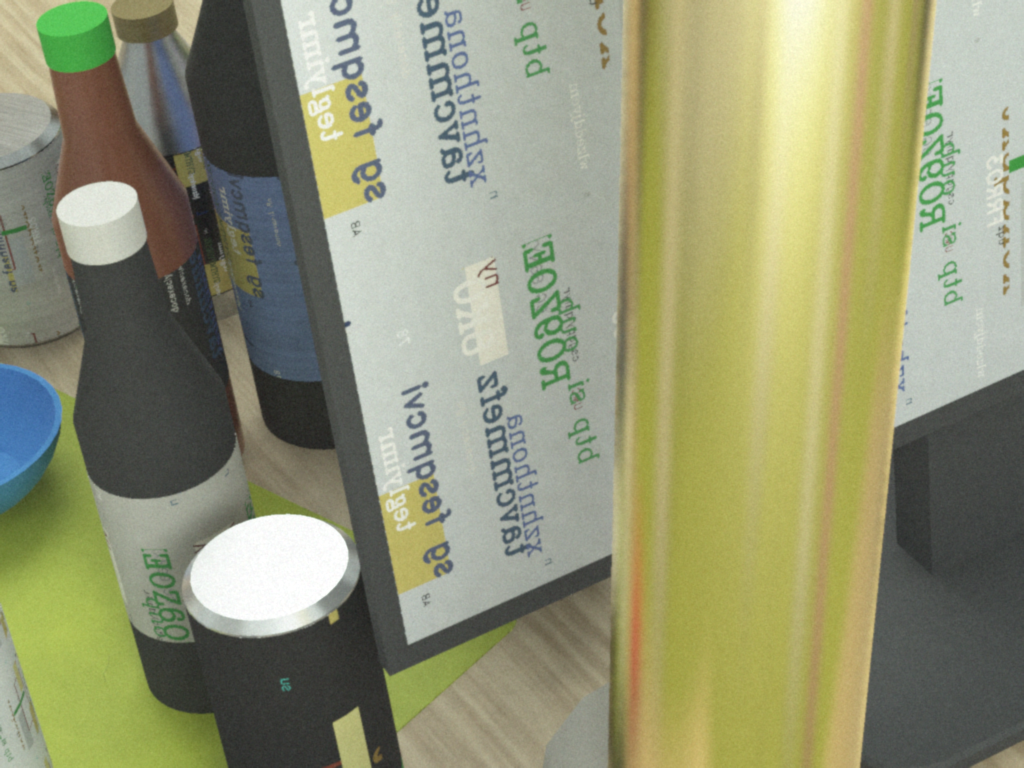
(1) Find out if the bottle located at (148, 434) is farther than 2000 millimetres from the camera
Solution: no
(2) i need the depth for the surface at (923, 46)
[mm]
Solution: 530 millimetres
(3) Depth comparison between the surface at (561, 0) and the surface at (698, 260): which is farther?
Solution: the surface at (561, 0)
(4) What is the depth value of the surface at (276, 338)? [mm]
Solution: 1137 millimetres
